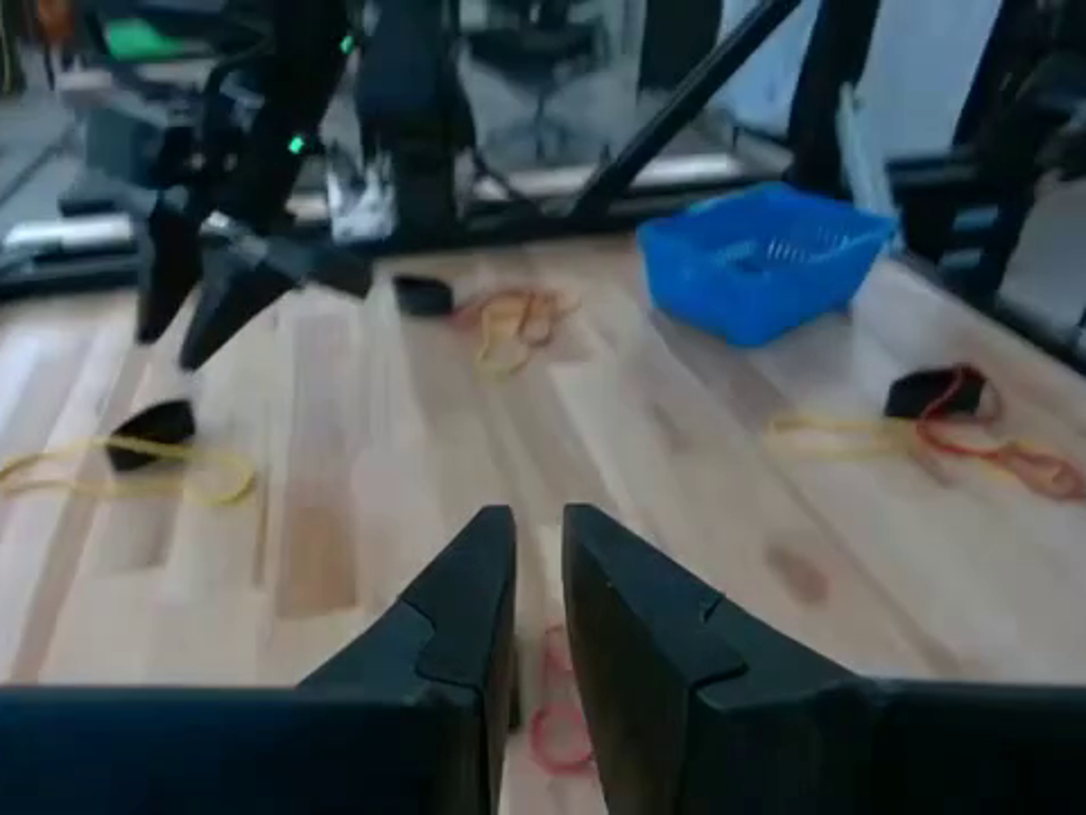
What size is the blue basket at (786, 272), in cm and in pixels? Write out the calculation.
True size ≈ 17.5 cm
Edges: (655, 300), (893, 220)
Size in the image = √((893 - 655)² + (300 - 220)²) = 251 px
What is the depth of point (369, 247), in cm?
62.7
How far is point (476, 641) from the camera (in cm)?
6.5
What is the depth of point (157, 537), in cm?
36.7
